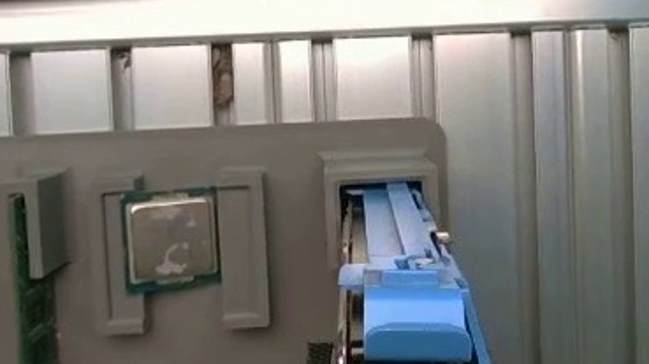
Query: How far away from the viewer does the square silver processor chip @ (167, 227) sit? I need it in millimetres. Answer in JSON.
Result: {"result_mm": 262}
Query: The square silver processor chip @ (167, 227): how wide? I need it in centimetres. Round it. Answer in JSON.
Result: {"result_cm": 3}
